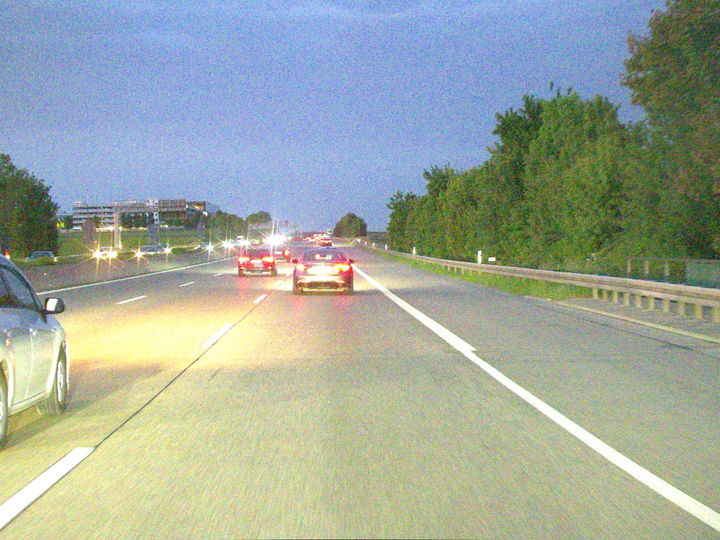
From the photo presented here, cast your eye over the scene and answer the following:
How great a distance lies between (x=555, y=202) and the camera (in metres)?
65.8

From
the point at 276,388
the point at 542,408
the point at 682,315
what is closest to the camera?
the point at 542,408

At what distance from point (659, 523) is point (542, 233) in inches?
2468

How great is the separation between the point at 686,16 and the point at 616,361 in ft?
75.3

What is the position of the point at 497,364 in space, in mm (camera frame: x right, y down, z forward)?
(1721, 1177, 19366)

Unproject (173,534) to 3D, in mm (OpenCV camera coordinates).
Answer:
(-984, 1390, 8140)

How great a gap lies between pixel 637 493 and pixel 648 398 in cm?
596

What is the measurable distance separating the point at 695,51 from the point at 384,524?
34.4m

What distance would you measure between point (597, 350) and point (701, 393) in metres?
6.36

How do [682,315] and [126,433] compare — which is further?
[682,315]

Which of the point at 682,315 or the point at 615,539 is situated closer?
the point at 615,539

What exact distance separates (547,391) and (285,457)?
5376mm

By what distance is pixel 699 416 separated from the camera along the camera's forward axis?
45.2 feet

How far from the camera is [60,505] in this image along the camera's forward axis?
29.5ft

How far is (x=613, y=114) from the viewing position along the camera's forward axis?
2547 inches

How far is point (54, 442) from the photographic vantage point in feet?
39.0

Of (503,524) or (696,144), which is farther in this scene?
(696,144)

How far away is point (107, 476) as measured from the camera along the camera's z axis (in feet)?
33.4

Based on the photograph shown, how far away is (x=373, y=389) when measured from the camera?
16.3m

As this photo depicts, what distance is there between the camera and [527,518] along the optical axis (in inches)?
339

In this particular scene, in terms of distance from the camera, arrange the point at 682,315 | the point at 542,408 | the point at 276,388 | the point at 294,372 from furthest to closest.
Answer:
the point at 682,315, the point at 294,372, the point at 276,388, the point at 542,408

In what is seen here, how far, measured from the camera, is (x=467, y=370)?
18.6m

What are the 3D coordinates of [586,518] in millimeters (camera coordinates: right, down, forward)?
(1268, 1386, 8663)
